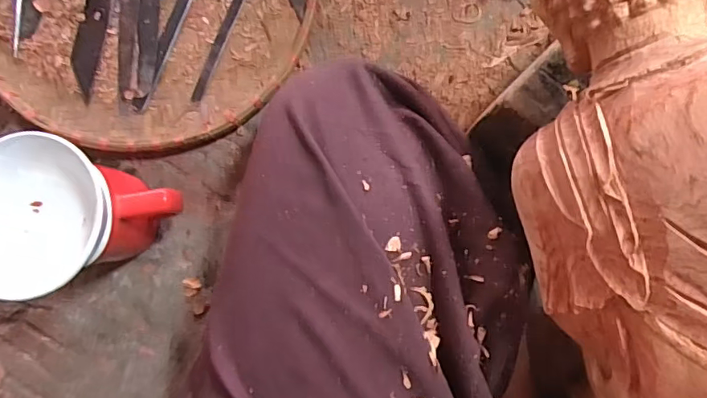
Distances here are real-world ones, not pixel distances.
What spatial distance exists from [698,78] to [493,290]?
0.474 ft

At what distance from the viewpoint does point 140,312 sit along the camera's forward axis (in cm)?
42.6

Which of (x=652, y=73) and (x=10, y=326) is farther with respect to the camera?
(x=10, y=326)

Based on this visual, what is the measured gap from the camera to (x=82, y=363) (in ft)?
1.406

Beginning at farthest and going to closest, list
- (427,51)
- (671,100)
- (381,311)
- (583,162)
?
(427,51) > (381,311) > (583,162) > (671,100)

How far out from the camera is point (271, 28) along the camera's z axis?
0.415 m

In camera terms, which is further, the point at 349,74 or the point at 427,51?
the point at 427,51

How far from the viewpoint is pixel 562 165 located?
0.196 m

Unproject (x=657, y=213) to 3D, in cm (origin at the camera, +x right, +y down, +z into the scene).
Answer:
(10.6, 0.5, 17.7)

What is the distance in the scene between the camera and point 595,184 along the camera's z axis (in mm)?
188

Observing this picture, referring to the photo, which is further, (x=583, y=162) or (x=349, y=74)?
(x=349, y=74)

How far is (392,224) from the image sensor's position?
0.914ft

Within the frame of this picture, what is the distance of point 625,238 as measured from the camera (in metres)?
0.188

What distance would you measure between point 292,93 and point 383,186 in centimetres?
8.2

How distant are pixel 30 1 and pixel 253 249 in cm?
30.2

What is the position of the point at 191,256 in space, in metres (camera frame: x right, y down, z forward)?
(-0.134, 0.048, 0.424)

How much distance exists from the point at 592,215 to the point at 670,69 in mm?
57

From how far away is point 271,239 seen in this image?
288mm

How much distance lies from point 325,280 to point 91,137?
24.9cm

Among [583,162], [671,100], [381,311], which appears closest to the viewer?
[671,100]

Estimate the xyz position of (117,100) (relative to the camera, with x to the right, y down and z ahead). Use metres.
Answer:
(-0.195, -0.082, 0.418)

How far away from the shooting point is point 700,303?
18.4 cm

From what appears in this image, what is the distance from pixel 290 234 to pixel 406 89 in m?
0.109
